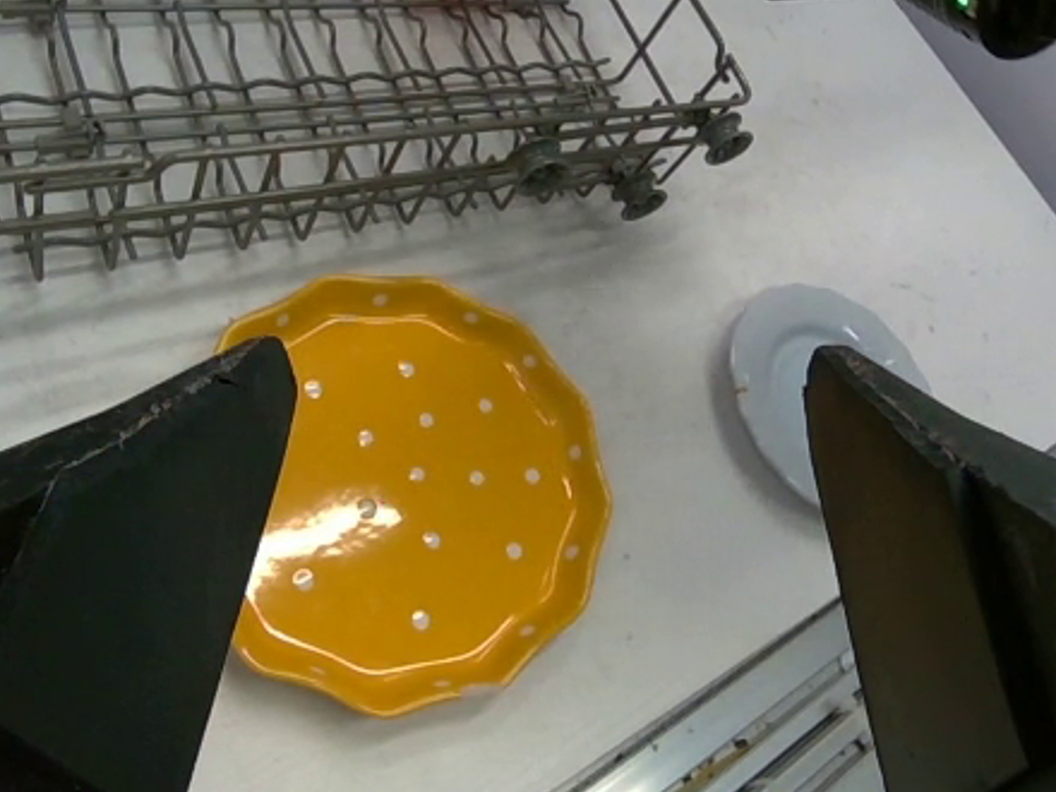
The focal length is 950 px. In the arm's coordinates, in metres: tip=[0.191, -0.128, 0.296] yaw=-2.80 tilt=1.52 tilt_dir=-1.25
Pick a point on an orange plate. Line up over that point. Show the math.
Orange plate: pixel (442, 502)
Where the gripper would land: (239, 695)
Gap right in the picture: about 0.070 m
Gap up in the picture: about 0.087 m
Picture right, in the arm's axes = (cos(yaw), sin(yaw)) = (cos(-2.80), sin(-2.80)) = (-0.942, -0.335)
Picture up, in the arm's axes = (-sin(yaw), cos(yaw)) = (0.335, -0.942)
Move = gap right * picture right + gap up * picture up = 0.070 * (-0.942, -0.335) + 0.087 * (0.335, -0.942) = (-0.037, -0.105) m
Goal = tip + move = (0.191, -0.128) + (-0.037, -0.105) = (0.154, -0.233) m
Distance to move = sqrt((-0.037)^2 + (-0.105)^2) = 0.111 m
Lined up to begin with (within 0.02 m)? 0.111 >= 0.02, so no
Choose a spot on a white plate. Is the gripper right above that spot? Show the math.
White plate: pixel (783, 322)
Where the gripper would land: (239, 695)
Gap right in the picture: about 0.265 m
Gap up in the picture: about 0.229 m
Picture right, in the arm's axes = (cos(yaw), sin(yaw)) = (cos(-2.80), sin(-2.80)) = (-0.942, -0.335)
Picture up, in the arm's axes = (-sin(yaw), cos(yaw)) = (0.335, -0.942)
Move = gap right * picture right + gap up * picture up = 0.265 * (-0.942, -0.335) + 0.229 * (0.335, -0.942) = (-0.173, -0.304) m
Goal = tip + move = (0.191, -0.128) + (-0.173, -0.304) = (0.018, -0.432) m
Distance to move = sqrt((-0.173)^2 + (-0.304)^2) = 0.350 m
Lined up (within 0.02 m)? 0.350 >= 0.02, so no
